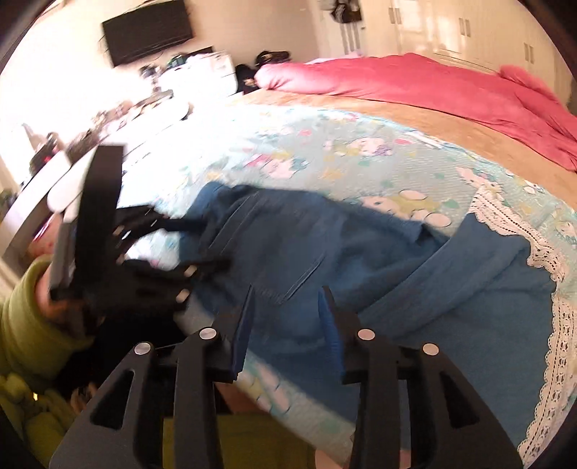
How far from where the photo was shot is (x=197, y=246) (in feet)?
0.74

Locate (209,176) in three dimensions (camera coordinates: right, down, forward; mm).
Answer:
(-145, -116, 390)

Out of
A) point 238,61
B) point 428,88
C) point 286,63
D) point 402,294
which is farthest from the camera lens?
point 238,61

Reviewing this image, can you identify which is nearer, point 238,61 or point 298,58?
point 238,61

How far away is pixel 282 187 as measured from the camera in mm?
330

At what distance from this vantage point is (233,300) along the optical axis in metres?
0.19

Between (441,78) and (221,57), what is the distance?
5.405 ft

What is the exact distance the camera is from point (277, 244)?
0.23 m

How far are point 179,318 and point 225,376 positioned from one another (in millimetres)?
202

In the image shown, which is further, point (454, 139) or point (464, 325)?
point (454, 139)

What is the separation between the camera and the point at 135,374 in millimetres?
49

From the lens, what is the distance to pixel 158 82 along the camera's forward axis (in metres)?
1.24

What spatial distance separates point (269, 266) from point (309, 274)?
4.1cm

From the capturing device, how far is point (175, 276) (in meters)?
0.16

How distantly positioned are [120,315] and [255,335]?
0.11 metres

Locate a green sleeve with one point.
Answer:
(29, 318)

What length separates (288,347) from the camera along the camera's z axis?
16.3 centimetres

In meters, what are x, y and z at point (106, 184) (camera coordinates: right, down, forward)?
(-0.095, -0.028, 0.086)

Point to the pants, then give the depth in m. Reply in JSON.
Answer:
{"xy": [361, 253], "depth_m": 0.202}
